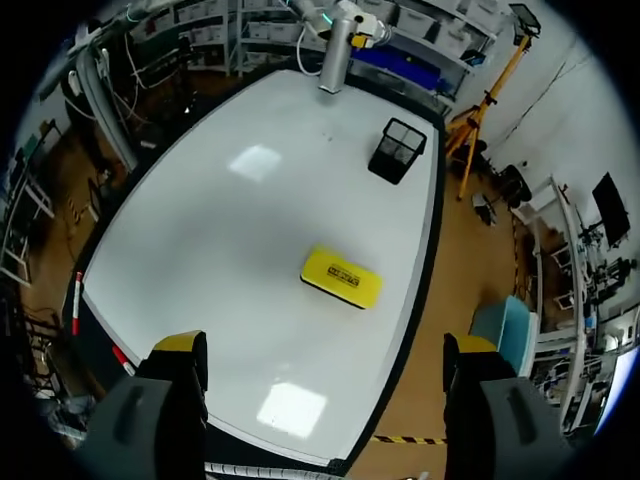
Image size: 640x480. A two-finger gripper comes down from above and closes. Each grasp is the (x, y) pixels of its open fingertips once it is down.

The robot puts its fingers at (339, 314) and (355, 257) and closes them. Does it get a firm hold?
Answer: Yes

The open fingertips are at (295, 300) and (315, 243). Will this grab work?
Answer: No

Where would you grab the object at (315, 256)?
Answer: [[329, 303], [350, 260]]

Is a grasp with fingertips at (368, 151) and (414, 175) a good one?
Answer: No

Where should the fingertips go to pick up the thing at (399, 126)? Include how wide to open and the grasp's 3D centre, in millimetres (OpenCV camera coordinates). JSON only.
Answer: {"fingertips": [[379, 133], [421, 156]], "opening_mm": 90, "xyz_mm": [142, -188, 348]}

